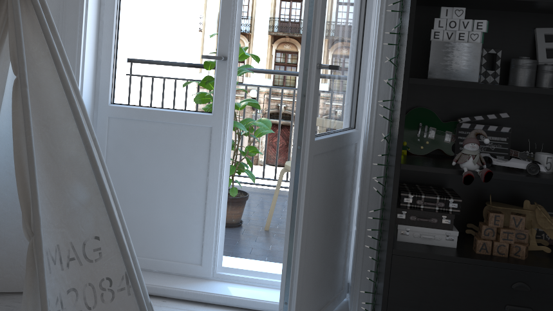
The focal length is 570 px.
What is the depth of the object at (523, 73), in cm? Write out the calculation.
Edge pixels: (523, 56), (523, 86)
Physical size: about 11.3 cm
Apparent size = 86 - 56 = 30 px
Depth = focal length * physical size / apparent size = 570 * 11.3 / 30 = 214.7 cm
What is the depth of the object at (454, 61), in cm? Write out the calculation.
Edge pixels: (429, 58), (480, 62)
Physical size: about 18.3 cm
Apparent size = sqrt((480 - 429)^2 + (62 - 58)^2) = 51 px
Depth = focal length * physical size / apparent size = 570 * 18.3 / 51 = 204.5 cm
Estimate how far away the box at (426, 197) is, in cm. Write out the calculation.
Edge pixels: (399, 194), (462, 201)
Physical size: about 24.0 cm
Apparent size = sqrt((462 - 399)^2 + (201 - 194)^2) = 63 px
Depth = focal length * physical size / apparent size = 570 * 24.0 / 63 = 217.1 cm
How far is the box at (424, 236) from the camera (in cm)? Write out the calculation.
Edge pixels: (397, 235), (458, 236)
Physical size: about 23.2 cm
Apparent size = sqrt((458 - 397)^2 + (236 - 235)^2) = 61 px
Depth = focal length * physical size / apparent size = 570 * 23.2 / 61 = 216.8 cm
